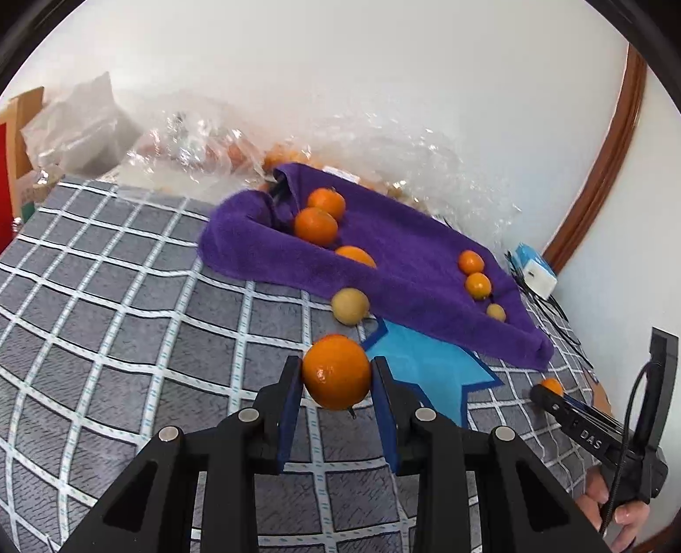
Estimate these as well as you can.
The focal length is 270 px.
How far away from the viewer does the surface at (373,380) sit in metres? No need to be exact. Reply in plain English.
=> Depth: 0.10 m.
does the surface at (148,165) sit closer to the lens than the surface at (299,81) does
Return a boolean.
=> True
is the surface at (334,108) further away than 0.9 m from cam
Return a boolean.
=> False
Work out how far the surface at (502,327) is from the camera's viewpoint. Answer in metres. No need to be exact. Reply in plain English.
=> The camera is 0.22 m from the surface at (502,327).
